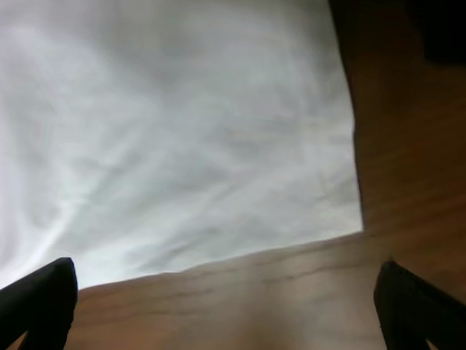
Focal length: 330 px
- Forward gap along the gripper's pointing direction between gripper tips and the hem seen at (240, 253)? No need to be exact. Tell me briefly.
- Around 7 cm to go.
